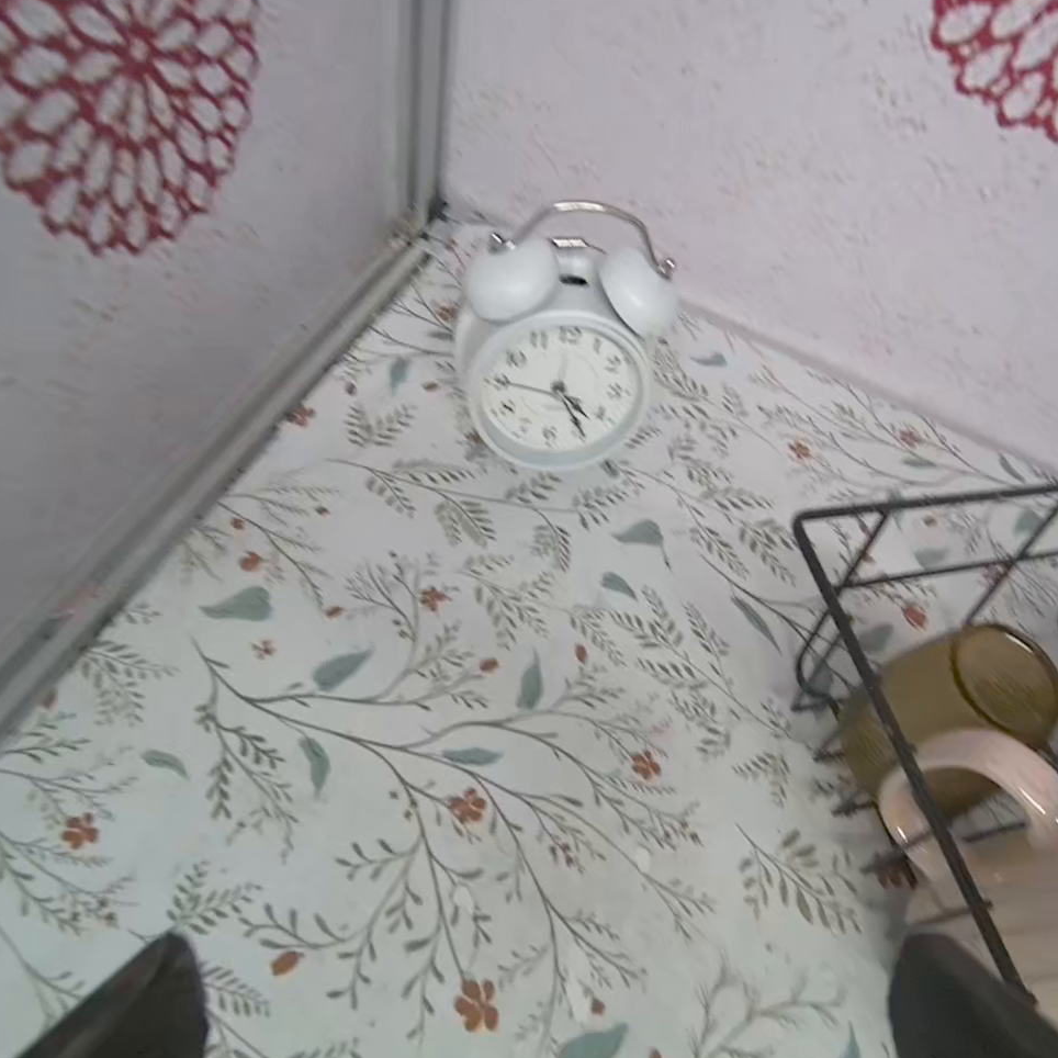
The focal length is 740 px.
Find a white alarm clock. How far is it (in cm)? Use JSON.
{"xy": [565, 313], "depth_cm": 35.8}
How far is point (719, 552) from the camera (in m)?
0.439
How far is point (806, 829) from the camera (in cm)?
35.9
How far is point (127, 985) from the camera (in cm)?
8.3
